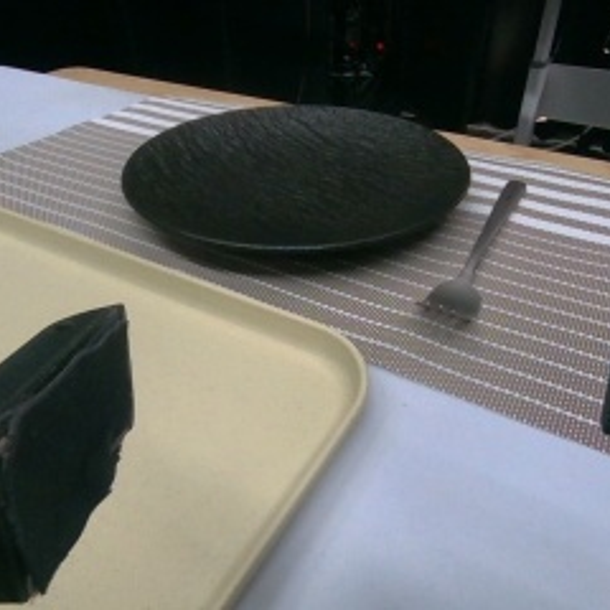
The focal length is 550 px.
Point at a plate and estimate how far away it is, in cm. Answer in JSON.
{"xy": [296, 179], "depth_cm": 35.2}
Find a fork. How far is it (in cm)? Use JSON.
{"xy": [476, 255], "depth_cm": 29.3}
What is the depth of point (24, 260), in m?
0.288
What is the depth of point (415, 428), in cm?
20.2
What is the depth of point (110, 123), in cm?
46.4
